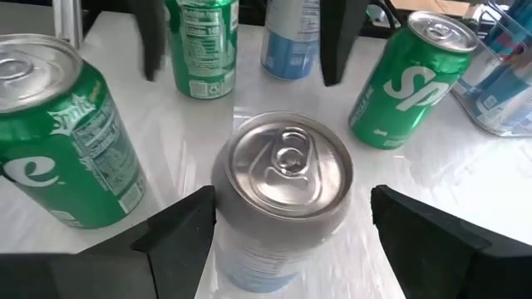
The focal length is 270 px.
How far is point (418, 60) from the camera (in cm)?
20.2
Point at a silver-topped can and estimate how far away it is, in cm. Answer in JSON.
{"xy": [283, 169], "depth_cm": 10.8}
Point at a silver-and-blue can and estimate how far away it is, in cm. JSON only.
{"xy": [291, 44], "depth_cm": 29.0}
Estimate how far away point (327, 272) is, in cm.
20.8
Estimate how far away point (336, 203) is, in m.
0.104
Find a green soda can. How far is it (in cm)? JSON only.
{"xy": [426, 59], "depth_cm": 20.0}
